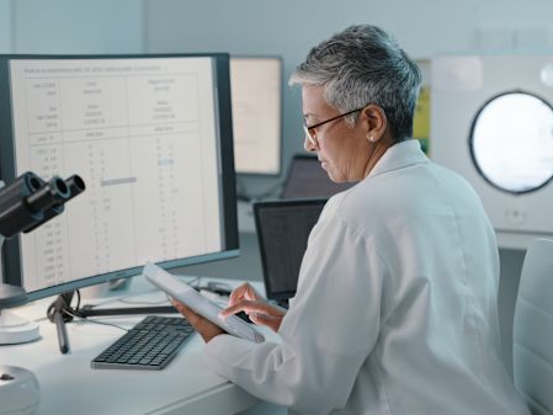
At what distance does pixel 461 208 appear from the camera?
158 centimetres

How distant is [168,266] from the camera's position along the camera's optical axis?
194cm

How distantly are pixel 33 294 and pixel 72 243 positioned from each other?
0.13 meters

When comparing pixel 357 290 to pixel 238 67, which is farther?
pixel 238 67

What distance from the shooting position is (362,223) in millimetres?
1460

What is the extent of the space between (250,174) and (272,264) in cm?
158

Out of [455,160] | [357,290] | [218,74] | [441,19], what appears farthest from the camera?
[441,19]

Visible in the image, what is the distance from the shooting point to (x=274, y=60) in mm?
3571

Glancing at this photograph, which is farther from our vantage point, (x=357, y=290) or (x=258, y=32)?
(x=258, y=32)

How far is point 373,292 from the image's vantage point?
56.9 inches

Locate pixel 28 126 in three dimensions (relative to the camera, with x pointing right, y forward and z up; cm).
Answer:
(-39, 167, 13)

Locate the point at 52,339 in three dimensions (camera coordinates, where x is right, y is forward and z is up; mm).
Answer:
(-367, 1761, -216)

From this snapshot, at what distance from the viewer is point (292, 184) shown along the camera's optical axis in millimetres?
3436

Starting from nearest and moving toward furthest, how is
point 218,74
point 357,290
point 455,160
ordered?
point 357,290
point 218,74
point 455,160

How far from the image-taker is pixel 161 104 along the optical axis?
192cm

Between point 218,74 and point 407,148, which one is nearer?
point 407,148

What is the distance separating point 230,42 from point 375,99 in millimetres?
2219

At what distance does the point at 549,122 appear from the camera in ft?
9.01

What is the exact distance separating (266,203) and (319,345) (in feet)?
2.33

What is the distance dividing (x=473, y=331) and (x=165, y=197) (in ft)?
2.11

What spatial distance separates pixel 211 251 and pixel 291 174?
1465 millimetres

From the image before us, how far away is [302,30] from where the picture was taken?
3.62 metres

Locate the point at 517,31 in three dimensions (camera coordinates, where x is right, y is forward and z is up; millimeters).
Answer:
(728, 3282, 532)
